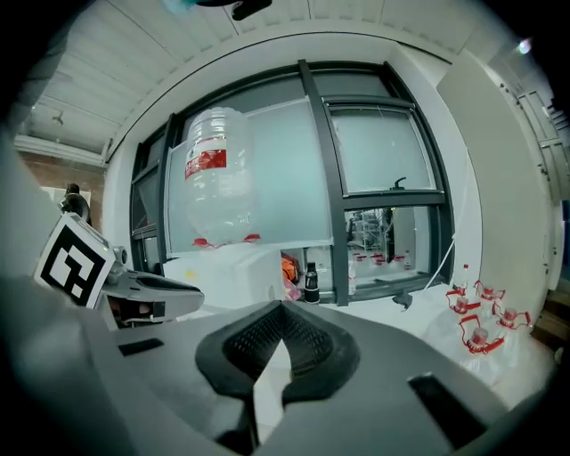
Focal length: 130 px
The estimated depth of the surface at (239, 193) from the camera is 0.34 meters.
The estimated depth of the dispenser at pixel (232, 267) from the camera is 0.25 meters.
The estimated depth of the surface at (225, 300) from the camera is 0.26 meters.
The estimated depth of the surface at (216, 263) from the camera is 0.27 meters.
